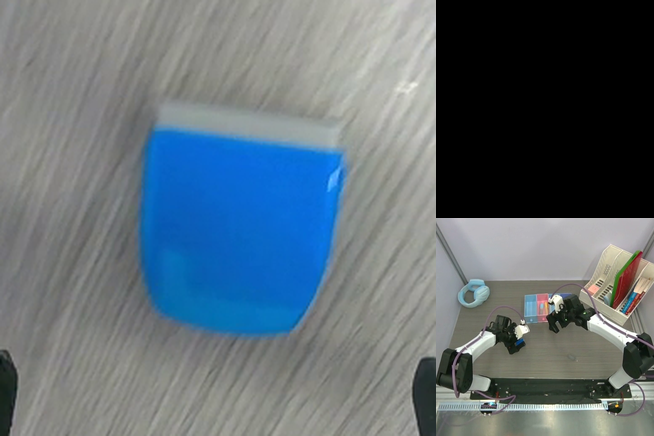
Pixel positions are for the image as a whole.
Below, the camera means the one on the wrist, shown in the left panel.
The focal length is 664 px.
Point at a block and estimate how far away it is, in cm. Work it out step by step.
Location: (239, 227)
Edge pixels: (224, 331), (251, 111)
Apparent span = √((251 - 224)² + (331 - 111)²) = 222 px
Physical span ≈ 5.2 cm
Depth = focal length × physical span / apparent span = 664 × 5.2 / 222 = 15.6 cm
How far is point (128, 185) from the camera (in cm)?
16.3
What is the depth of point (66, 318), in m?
0.175
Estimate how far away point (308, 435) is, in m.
0.181
